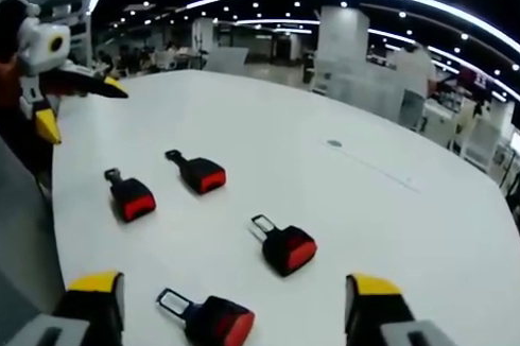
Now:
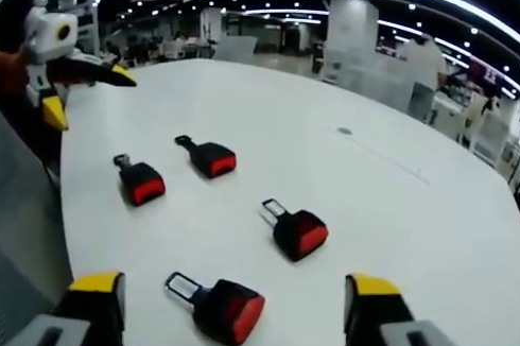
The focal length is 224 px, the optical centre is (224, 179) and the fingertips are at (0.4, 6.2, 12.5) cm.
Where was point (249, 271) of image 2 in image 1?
[239, 286]
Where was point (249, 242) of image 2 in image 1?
[239, 258]
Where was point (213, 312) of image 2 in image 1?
[204, 327]
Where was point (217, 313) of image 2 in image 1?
[208, 328]
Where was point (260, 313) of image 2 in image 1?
[250, 329]
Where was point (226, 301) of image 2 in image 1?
[217, 317]
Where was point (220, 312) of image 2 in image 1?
[211, 327]
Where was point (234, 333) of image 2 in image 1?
out of view
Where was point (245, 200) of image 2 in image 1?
[234, 215]
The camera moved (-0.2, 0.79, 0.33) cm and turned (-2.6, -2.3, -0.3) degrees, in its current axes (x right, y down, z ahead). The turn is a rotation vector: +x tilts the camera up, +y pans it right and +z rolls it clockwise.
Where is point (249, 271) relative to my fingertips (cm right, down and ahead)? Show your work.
Same point in image 1: (239, 286)
Lens distortion: small
Without the rotation = (239, 286) rotated by (2.6, 2.3, 0.3) degrees = (247, 274)
Disparity in y = 274 − 271 = 3 px, too small to triangulate
Estimated depth ≈ 21.0 cm
Right of the camera ≈ 2.6 cm
Down from the camera ≈ 9.2 cm
From the fingertips = (right, down, depth) − fingertips = (2.6, 9.2, 21.0) − (0.4, 6.2, 12.5) = (2.2, 3.0, 8.5) cm
Is that point where the fingertips would close? no
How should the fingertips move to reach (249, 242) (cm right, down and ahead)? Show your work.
Same point in image 1: (239, 258)
Lens distortion: small
Without the rotation = (239, 258) rotated by (2.6, 2.3, 0.3) degrees = (247, 247)
Disparity in y = 247 − 242 = 5 px, too small to triangulate
Estimated depth ≈ 24.0 cm
Right of the camera ≈ 2.8 cm
Down from the camera ≈ 7.0 cm
From the fingertips = (right, down, depth) − fingertips = (2.8, 7.0, 24.0) − (0.4, 6.2, 12.5) = (2.4, 0.8, 11.5) cm
Is that point where the fingertips would close? no
